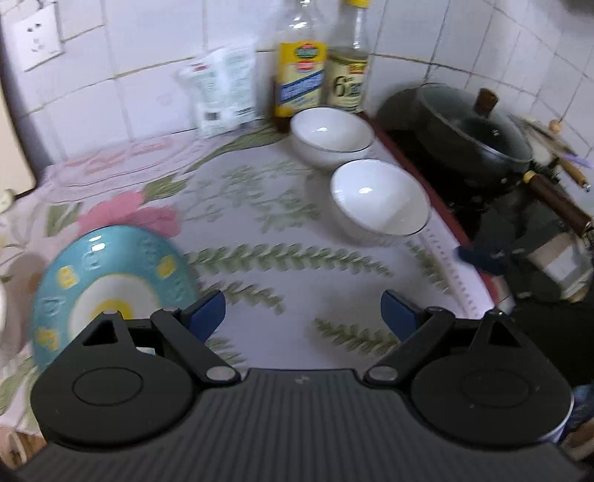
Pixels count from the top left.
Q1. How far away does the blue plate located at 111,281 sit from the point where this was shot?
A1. Estimated at 25.0 cm.

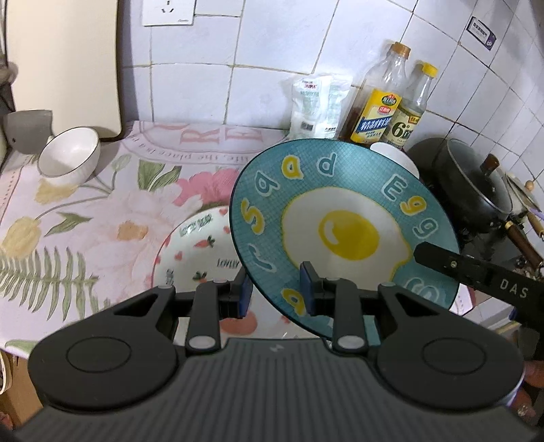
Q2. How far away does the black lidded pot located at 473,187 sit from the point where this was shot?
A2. Estimated at 41.7 cm.

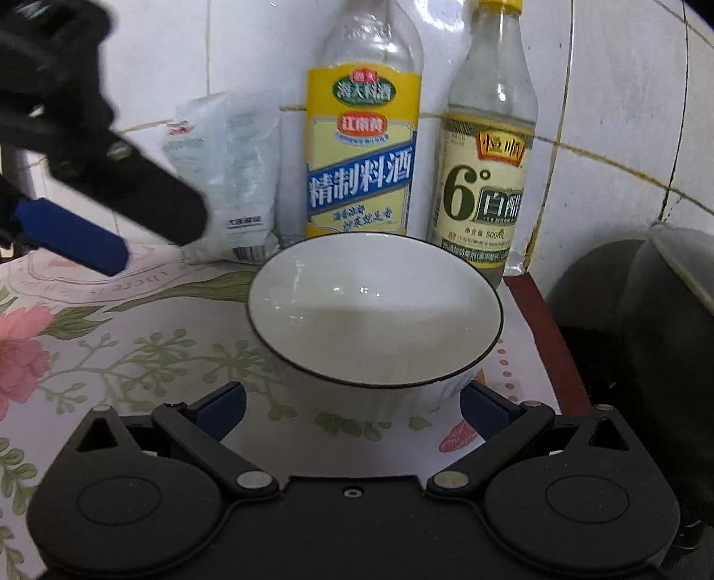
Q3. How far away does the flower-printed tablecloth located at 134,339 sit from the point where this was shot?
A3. Estimated at 19.7 cm.

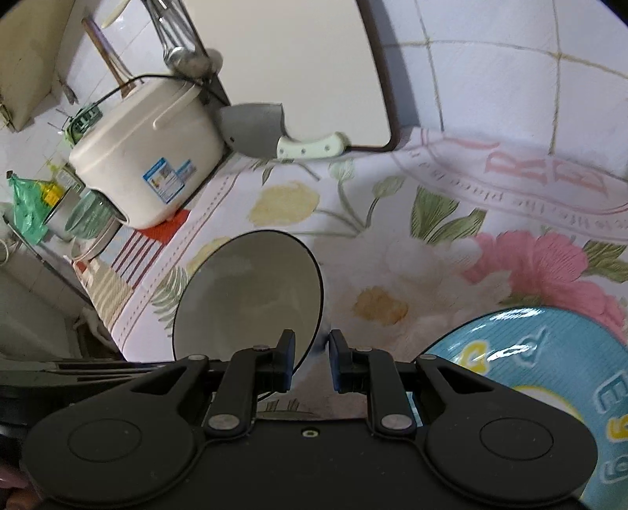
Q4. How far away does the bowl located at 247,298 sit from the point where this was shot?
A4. Estimated at 19.4 cm.

